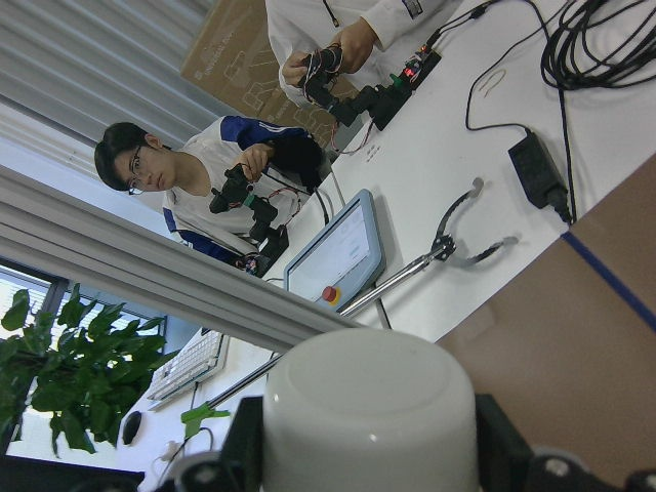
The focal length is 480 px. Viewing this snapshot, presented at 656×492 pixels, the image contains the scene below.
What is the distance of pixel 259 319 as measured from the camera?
0.47m

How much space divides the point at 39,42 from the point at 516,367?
330.9cm

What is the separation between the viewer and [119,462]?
4.912 feet

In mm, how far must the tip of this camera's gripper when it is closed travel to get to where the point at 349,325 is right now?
362

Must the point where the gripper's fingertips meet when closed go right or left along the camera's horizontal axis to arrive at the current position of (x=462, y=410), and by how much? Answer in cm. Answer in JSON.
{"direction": "right", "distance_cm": 2.1}

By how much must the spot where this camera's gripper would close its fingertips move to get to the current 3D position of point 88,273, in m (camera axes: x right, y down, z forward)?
(-0.217, -0.035, 0.244)

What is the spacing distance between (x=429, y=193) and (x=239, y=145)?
2.664 ft

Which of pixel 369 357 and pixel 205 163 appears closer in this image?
pixel 369 357

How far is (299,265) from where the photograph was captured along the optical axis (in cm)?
106.0

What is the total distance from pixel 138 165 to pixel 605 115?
1.18m

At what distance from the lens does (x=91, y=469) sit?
3.028ft

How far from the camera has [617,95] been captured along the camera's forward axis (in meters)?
0.63

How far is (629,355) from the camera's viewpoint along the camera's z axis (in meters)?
0.42

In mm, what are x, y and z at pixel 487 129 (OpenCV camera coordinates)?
(264, -196, 802)

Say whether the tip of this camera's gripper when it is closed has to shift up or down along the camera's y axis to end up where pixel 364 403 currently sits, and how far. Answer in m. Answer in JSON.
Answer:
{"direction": "up", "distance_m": 0.019}

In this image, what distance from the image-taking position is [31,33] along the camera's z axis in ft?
9.16

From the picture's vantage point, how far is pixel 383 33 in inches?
46.10

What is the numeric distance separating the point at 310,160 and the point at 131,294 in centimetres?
112.3

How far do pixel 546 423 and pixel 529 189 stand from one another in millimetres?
316

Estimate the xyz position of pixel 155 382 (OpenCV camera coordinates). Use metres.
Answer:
(-0.541, 0.423, 1.474)

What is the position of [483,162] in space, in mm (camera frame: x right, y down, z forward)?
(249, -136, 776)

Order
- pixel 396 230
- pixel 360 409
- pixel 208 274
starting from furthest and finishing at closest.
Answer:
1. pixel 396 230
2. pixel 208 274
3. pixel 360 409

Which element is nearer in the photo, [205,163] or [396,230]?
[396,230]

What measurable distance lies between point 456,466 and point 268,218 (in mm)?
1108

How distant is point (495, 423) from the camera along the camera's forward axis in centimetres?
13.1

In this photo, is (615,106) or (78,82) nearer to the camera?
(615,106)

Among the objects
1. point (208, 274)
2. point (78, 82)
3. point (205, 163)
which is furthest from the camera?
point (78, 82)
